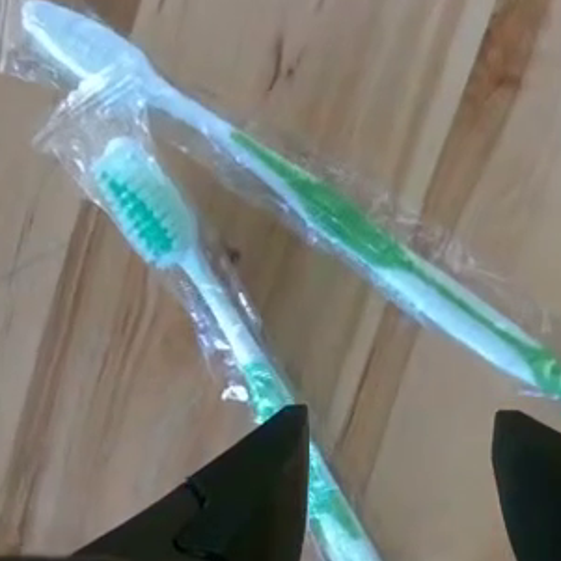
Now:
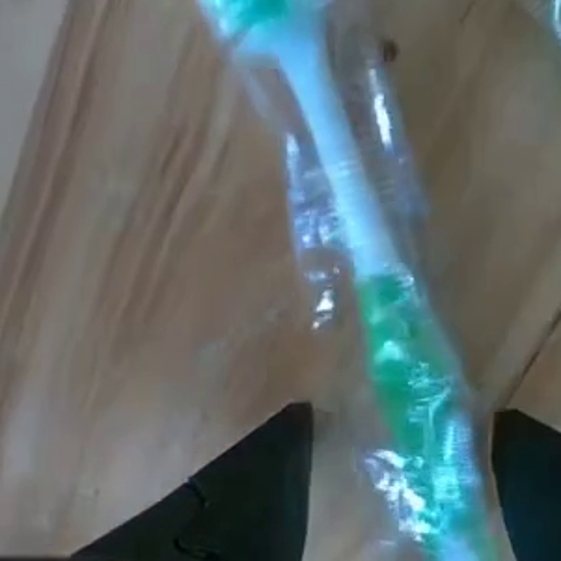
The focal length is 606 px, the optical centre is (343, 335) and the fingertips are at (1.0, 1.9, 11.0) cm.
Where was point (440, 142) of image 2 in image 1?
[270, 297]
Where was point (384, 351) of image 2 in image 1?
[263, 404]
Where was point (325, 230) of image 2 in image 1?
[216, 337]
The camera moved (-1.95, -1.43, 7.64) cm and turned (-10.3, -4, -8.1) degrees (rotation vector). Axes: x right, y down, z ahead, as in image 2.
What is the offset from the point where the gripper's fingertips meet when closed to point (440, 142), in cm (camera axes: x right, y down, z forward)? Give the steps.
In image 1: (270, 297)
Lens distortion: small
With the camera's turn undone = (270, 297) rotated by (10.3, 4, 8.1) degrees = (325, 179)
Shift in x = 325 − 440 = -115 px
Pixels from centre = 325 − 343 = -18 px
Depth = (focal length × move right − pixels from centre × move ahead) / shift = (606 × (-1.95) − (-18) × 7.64) / (-115) = (-1181.7 − (-137.52)) / (-115) = -1044.18 / (-115) = 9.1 cm
Right of the camera = (x − centre x) × depth / focal length = (440 − 343) × 9.1 / 606 = 1.5 cm
Down from the camera = (y − centre y) × depth / focal length = (142 − 335) × 9.1 / 606 = -2.9 cm
Offset = (right, down, depth) − fingertips = (1.5, -2.9, 9.1) − (1.0, 1.9, 11.0) = (0.5, -4.8, -1.9) cm
Between the fingers? no
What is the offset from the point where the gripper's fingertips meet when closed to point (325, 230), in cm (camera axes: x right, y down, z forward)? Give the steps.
In image 1: (216, 337)
Lens distortion: small
With the camera's turn undone = (216, 337) rotated by (10.3, 4, 8.1) degrees = (266, 213)
Shift in x = 266 − 325 = -59 px
Pixels from centre = 266 − 343 = -77 px
Depth = (focal length × move right − pixels from centre × move ahead) / shift = (606 × (-1.95) − (-77) × 7.64) / (-59) = (-1181.7 − (-588.28)) / (-59) = -593.42 / (-59) = 10.1 cm
Right of the camera = (x − centre x) × depth / focal length = (325 − 343) × 10.1 / 606 = -0.3 cm
Down from the camera = (y − centre y) × depth / focal length = (230 − 335) × 10.1 / 606 = -1.8 cm
Offset = (right, down, depth) − fingertips = (-0.3, -1.8, 10.1) − (1.0, 1.9, 11.0) = (-1.3, -3.7, -0.9) cm
Between the fingers? no
